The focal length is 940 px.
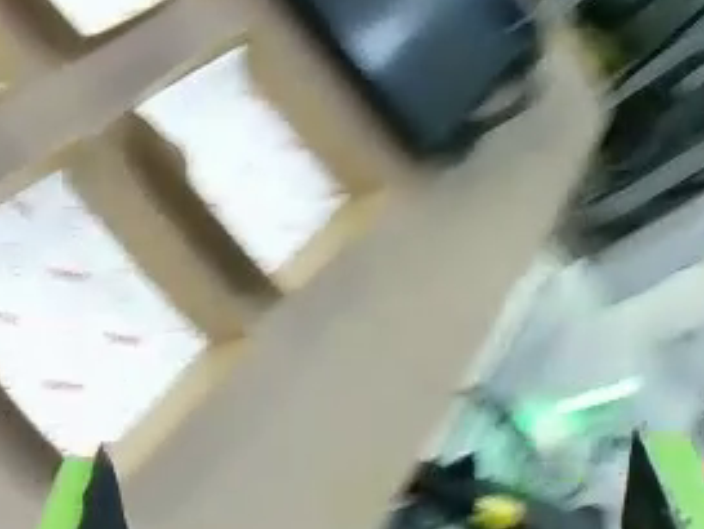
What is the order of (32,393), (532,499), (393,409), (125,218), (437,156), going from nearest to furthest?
(32,393) → (125,218) → (393,409) → (437,156) → (532,499)

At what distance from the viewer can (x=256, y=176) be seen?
0.595m

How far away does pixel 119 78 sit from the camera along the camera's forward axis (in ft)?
1.808

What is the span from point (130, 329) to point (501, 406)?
1.606ft

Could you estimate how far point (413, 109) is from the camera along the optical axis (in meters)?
0.723

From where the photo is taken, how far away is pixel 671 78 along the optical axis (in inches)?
95.10

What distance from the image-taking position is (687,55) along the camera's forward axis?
2332mm

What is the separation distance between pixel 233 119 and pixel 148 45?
0.074m

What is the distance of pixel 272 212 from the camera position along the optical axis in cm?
59.2

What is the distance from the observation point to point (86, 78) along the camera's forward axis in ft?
1.752

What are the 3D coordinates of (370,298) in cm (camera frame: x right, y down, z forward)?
(1.2, 2.3, 62.4)

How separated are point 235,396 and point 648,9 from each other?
2.191m

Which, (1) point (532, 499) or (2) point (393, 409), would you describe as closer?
(2) point (393, 409)

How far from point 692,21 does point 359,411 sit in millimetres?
2043

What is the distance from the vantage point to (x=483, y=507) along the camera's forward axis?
31.12 inches

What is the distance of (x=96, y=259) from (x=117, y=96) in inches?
4.33

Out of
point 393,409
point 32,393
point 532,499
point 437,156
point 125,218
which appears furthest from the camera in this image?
point 532,499

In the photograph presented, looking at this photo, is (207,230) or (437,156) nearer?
(207,230)

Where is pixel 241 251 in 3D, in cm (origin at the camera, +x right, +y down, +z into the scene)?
(-6.3, -0.7, 53.3)

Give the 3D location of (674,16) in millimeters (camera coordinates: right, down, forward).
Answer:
(862, -648, 2325)

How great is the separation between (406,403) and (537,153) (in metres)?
0.330

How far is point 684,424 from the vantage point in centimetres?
95.0
